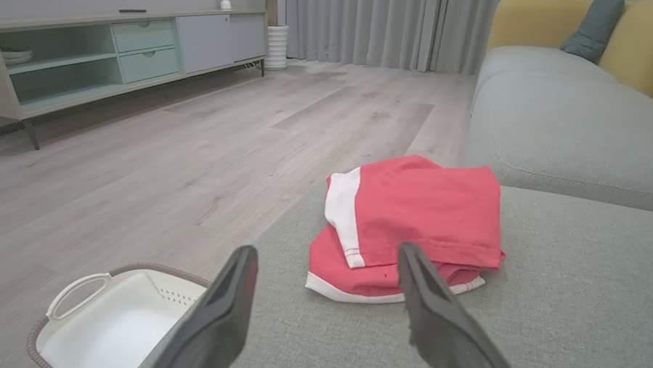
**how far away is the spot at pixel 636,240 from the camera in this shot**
36 cm

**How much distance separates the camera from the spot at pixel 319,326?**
27 cm

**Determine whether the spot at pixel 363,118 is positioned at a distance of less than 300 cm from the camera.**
yes

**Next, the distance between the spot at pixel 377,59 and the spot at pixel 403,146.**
247 cm

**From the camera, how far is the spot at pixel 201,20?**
241 cm

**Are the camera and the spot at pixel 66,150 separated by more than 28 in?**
yes

